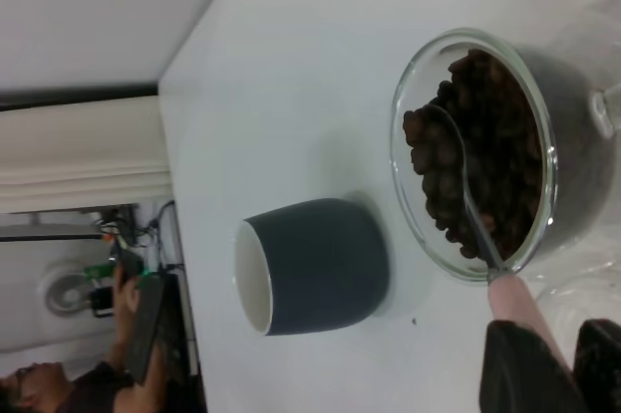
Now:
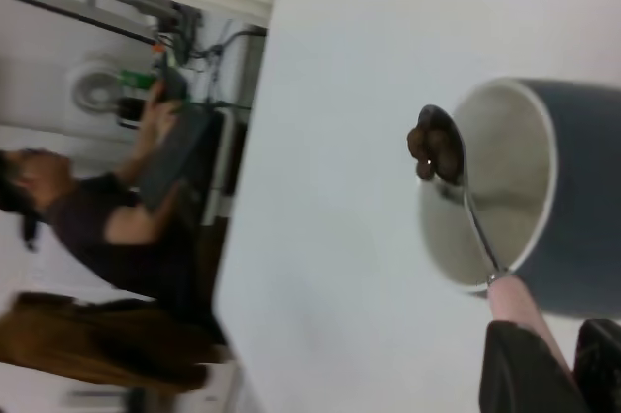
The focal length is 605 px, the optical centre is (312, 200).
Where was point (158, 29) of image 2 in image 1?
[103, 221]
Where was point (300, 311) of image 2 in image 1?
[260, 407]
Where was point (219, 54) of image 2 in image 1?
[156, 226]
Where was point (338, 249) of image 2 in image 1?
[264, 348]
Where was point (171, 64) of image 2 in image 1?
[124, 247]
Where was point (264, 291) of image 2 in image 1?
[236, 405]
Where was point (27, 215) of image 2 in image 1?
out of view
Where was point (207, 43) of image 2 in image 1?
[145, 220]
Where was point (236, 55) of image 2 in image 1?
[169, 222]
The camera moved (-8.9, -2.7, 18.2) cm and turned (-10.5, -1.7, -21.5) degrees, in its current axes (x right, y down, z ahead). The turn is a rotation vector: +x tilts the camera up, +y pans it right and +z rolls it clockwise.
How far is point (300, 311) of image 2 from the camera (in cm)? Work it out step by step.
Same point in image 1: (260, 407)
Lens distortion: small
Without the rotation = (260, 407) rotated by (10.5, 1.7, 21.5) degrees = (230, 263)
Disparity in x = 230 - 300 = -70 px
Pixels from centre = 230 - 312 = -82 px
Depth = (focal length * move right - pixels from centre * move ahead) / disparity = (605 * (-8.9) - (-82) * 18.2) / (-70) = (-5384.5 - (-1492.4)) / (-70) = -3892.1 / (-70) = 55.6 cm
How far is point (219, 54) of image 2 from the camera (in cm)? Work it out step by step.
Same point in image 1: (156, 226)
Lens distortion: small
Without the rotation = (156, 226) rotated by (10.5, 1.7, 21.5) degrees = (194, 61)
Disparity in x = 194 - 219 = -25 px
Pixels from centre = 194 - 312 = -118 px
Depth = (focal length * move right - pixels from centre * move ahead) / disparity = (605 * (-8.9) - (-118) * 18.2) / (-25) = (-5384.5 - (-2147.6)) / (-25) = -3236.9 / (-25) = 129.5 cm
